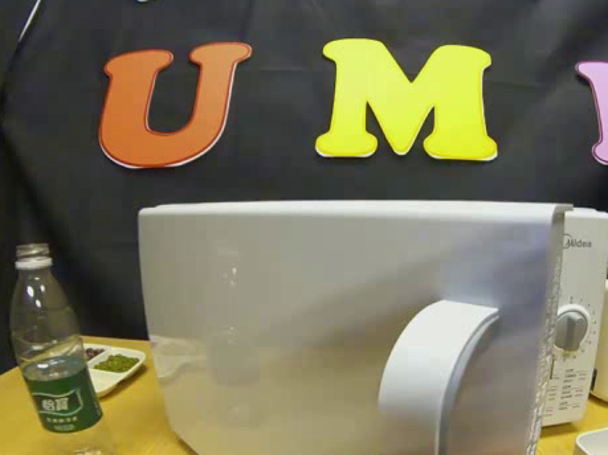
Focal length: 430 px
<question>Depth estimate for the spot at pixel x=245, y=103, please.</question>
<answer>approximately 0.784 metres</answer>
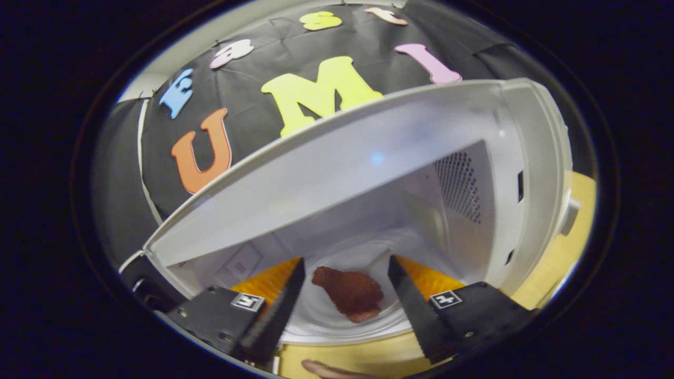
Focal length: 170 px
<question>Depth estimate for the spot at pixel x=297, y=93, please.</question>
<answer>approximately 0.453 metres</answer>
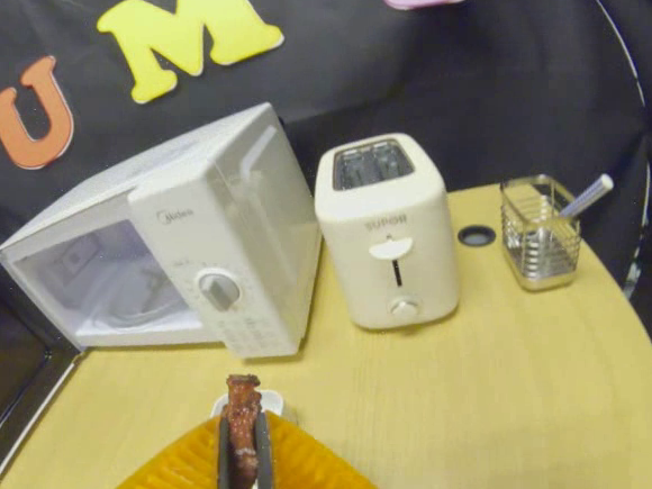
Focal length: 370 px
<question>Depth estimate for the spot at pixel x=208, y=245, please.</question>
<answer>approximately 0.300 metres</answer>
